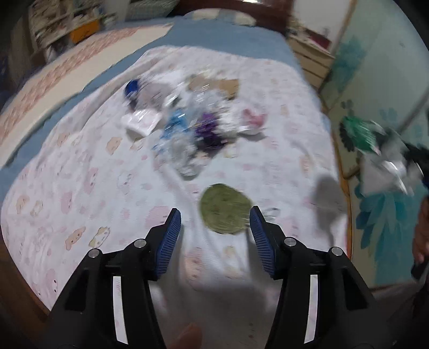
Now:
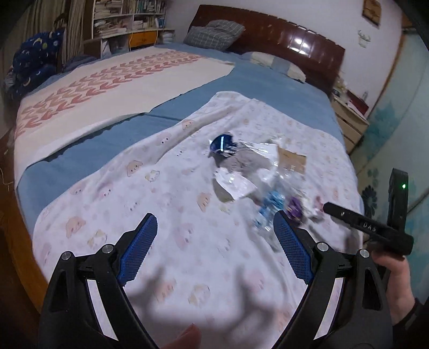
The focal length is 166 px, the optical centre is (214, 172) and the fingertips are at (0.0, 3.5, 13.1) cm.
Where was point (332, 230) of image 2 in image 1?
[279, 148]
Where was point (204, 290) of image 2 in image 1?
[105, 232]
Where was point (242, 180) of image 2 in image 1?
[153, 115]
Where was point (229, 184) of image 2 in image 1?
[137, 123]
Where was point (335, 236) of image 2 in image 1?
[286, 155]
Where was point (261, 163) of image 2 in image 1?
[166, 91]
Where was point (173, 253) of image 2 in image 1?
[82, 201]
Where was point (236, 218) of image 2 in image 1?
[144, 152]
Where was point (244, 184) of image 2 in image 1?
[154, 118]
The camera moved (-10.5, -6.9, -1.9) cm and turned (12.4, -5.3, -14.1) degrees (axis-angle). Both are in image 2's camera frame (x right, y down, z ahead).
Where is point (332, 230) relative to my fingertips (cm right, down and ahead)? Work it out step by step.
Same point in image 1: (279, 148)
Lens distortion: too large to triangulate
Depth by eye ~ 23.8 cm
Right of the camera ~ 22.2 cm
Down from the camera ~ 11.0 cm
From the fingertips = (right, down, depth) - fingertips = (22.2, 11.0, 23.8) - (0.0, 3.5, 13.1) = (22.2, 7.5, 10.7) cm
Between the fingers? no
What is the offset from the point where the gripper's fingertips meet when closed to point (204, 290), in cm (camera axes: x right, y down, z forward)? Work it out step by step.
Same point in image 1: (105, 232)
Lens distortion: too large to triangulate
Depth by eye ~ 14.9 cm
Right of the camera ~ -1.0 cm
Down from the camera ~ 13.1 cm
From the fingertips = (right, down, depth) - fingertips = (-1.0, 13.1, 14.9) - (0.0, 3.5, 13.1) = (-1.0, 9.6, 1.8) cm
Between the fingers? no
